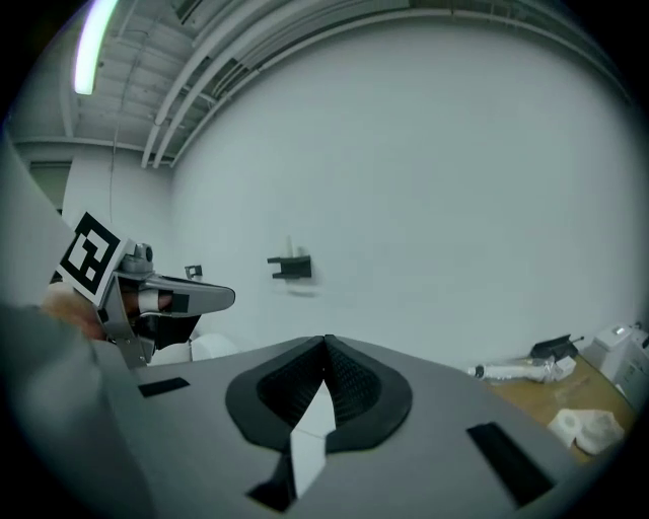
[request] what's the real distance point (193, 263) to point (466, 264)
A) 190.8 cm
B) 318.4 cm
[reply] A
[request] Estimate depth: point (247, 322).
A) 363.9 cm
B) 180.3 cm
C) 734.2 cm
D) 89.4 cm
[reply] D
[request] Is point (204, 202) at less than 53 cm from the camera?
A) Yes
B) No
[reply] B
[request] Where along the depth axis is point (374, 245), counting from the camera?
A) 356.0 cm
B) 54.2 cm
C) 101.5 cm
D) 190.1 cm
[reply] B
[request] From the camera's point of view, which is nearer: point (193, 263) or point (466, 264)?
A) point (466, 264)
B) point (193, 263)
[reply] A
